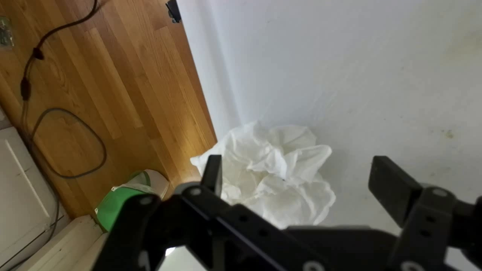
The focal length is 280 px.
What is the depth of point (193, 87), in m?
1.229
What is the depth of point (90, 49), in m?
1.213
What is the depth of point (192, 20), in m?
0.184
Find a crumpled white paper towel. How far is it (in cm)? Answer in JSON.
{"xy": [277, 169], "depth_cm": 18.8}
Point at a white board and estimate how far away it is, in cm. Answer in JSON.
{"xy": [339, 75], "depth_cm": 18.5}
